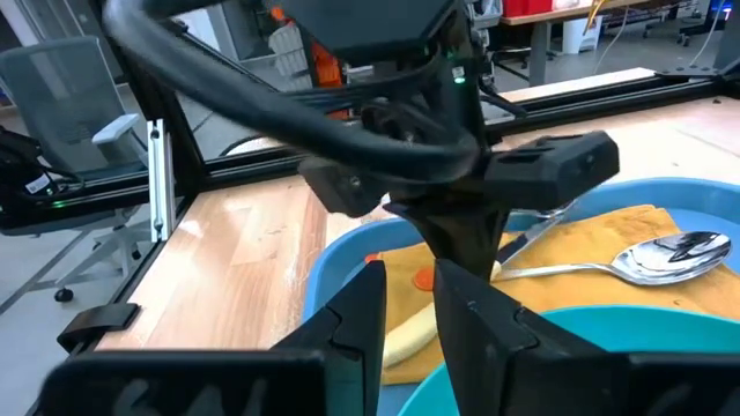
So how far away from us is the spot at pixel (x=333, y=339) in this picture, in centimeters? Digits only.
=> 6.1
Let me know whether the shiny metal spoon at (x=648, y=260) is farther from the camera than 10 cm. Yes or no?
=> yes
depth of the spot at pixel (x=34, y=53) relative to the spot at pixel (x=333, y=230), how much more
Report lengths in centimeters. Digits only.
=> 120.2
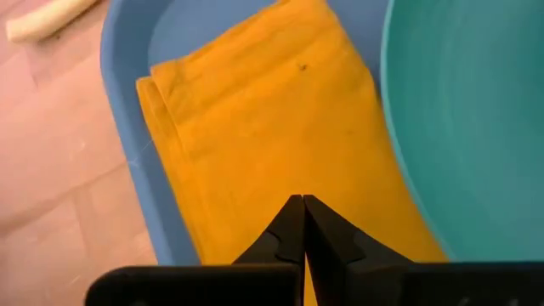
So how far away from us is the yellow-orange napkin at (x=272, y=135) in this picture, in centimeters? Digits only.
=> 13.7
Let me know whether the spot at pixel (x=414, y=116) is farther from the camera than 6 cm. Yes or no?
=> yes
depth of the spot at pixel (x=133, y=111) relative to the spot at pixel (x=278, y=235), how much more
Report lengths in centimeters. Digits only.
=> 8.5
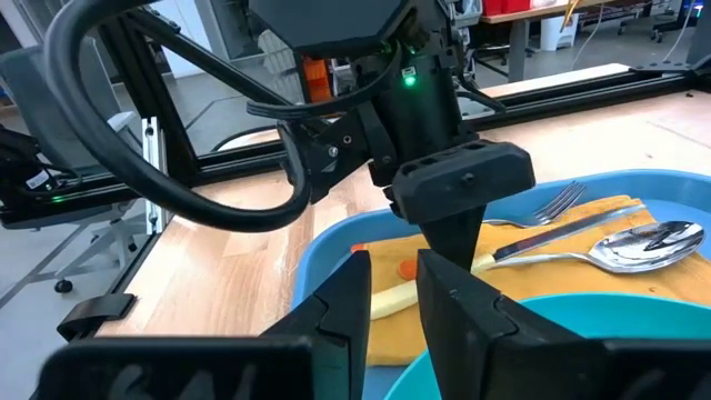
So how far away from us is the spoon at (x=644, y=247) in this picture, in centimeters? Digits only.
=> 24.4
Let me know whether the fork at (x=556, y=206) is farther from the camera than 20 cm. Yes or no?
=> yes
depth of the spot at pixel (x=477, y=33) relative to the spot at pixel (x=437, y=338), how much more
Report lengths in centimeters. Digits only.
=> 191.5
